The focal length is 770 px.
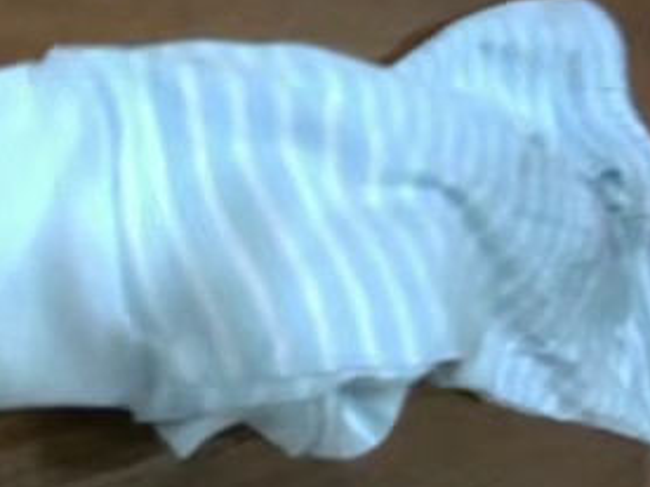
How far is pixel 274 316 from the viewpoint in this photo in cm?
14.8

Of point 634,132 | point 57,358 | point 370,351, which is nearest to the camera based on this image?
point 57,358

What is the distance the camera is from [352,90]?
187mm

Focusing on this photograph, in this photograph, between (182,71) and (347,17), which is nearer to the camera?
(182,71)

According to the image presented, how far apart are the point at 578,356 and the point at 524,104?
0.087 m

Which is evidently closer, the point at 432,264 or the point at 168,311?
the point at 168,311

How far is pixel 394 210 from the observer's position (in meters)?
0.176

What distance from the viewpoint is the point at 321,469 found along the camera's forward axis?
192mm

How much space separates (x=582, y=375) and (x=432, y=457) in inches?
2.44

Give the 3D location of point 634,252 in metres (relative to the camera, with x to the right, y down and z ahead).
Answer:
(0.107, 0.004, 0.288)

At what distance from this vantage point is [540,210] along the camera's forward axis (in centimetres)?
23.3

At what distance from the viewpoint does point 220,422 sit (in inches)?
5.90

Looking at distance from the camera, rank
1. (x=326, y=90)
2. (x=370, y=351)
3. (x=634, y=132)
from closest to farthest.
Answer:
(x=370, y=351) < (x=326, y=90) < (x=634, y=132)

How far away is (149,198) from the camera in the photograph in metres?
0.151

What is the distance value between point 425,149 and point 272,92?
45 mm

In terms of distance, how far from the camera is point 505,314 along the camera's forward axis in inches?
8.61

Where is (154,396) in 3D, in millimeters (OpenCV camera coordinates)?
(-31, 28, 135)

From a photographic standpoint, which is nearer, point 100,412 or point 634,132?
point 100,412

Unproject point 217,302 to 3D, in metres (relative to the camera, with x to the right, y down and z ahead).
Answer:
(-0.021, 0.011, 0.146)

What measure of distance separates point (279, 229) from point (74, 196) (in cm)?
4.2

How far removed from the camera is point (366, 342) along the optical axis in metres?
0.155

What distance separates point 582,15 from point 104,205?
0.211 meters

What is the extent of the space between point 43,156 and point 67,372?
0.042 meters
